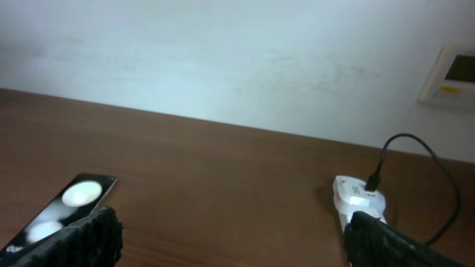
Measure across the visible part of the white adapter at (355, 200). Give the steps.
True span ≈ 7.4 cm
Endpoints: (335, 204), (383, 195)
Span in the image = √((383 - 335)² + (204 - 195)²) = 49 px
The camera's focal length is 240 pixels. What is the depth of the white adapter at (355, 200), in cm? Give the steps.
Distance = focal length × true span / span in the image = 240 × 7.4 / 49 = 36.2 cm
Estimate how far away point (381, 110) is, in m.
0.585
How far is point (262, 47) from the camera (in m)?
0.563
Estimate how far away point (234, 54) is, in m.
0.581
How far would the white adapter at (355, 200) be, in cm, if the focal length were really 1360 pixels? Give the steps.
Distance = focal length × true span / span in the image = 1360 × 7.4 / 49 = 205.4 cm
